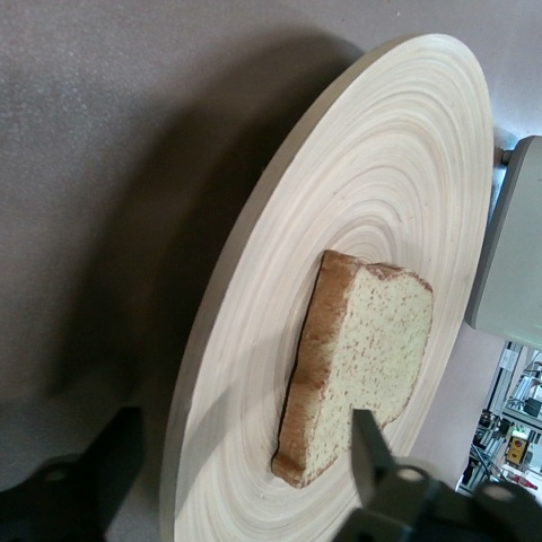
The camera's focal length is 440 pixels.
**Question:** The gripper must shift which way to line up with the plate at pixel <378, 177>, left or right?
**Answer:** Right.

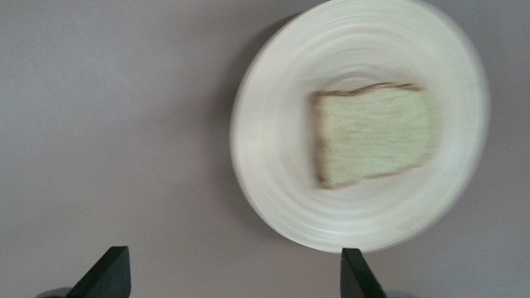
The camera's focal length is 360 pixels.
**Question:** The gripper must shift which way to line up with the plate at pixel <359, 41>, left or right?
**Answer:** Right.

